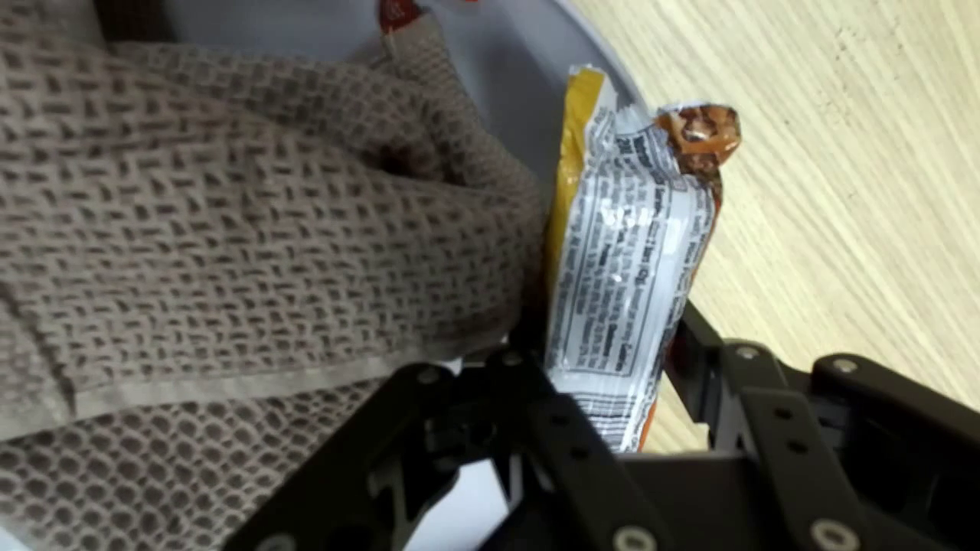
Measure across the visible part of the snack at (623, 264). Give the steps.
Physical span ≈ 3.6 cm
Endpoints: (546, 242), (690, 284)
Span in pixels = √((690 − 546)² + (284 − 242)²) = 150 px
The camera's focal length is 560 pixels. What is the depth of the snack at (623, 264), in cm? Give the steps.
Distance = focal length × physical span / span in pixels = 560 × 3.6 / 150 = 13.4 cm
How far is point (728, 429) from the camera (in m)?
0.109
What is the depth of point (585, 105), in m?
0.132
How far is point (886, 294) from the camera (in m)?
0.236
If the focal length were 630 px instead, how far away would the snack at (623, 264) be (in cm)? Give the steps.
Distance = focal length × physical span / span in pixels = 630 × 3.6 / 150 = 15.1 cm
